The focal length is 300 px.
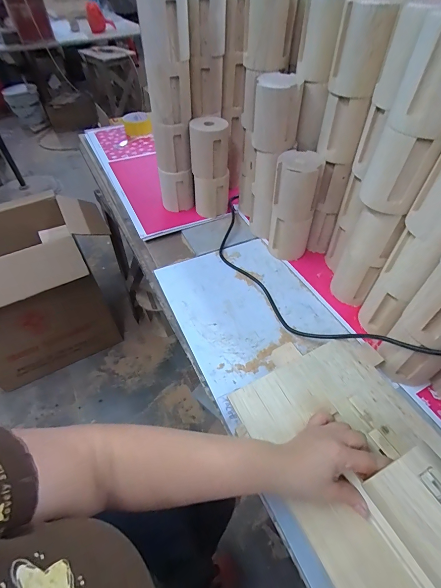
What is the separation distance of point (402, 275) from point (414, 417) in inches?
7.47

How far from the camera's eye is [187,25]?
55.6cm

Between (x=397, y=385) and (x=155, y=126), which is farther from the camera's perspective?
(x=155, y=126)

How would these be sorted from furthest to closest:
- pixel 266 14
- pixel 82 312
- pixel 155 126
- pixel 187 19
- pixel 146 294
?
pixel 146 294 → pixel 82 312 → pixel 155 126 → pixel 187 19 → pixel 266 14

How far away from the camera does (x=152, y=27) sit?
612mm

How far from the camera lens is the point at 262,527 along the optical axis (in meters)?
0.893

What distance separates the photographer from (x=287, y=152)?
533 mm

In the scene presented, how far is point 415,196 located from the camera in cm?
38.8

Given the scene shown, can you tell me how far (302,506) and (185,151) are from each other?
2.167 feet

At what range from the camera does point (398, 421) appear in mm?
388

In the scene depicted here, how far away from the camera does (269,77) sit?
1.659 ft

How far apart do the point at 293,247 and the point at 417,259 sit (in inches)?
10.05

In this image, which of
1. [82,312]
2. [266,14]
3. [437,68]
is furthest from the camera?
[82,312]

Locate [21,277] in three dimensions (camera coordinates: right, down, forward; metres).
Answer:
(-0.553, -0.046, 0.840)

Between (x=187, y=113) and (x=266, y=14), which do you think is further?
(x=187, y=113)

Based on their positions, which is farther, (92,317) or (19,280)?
(92,317)

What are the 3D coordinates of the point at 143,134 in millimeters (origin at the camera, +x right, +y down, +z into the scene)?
(-275, -572, 1085)

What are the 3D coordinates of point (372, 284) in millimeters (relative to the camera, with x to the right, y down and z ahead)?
(257, -16, 511)

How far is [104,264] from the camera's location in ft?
5.538

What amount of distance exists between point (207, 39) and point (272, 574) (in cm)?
125.8

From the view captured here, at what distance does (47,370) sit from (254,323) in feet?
3.375

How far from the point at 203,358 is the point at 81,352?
3.100 feet

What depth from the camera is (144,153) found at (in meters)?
1.022
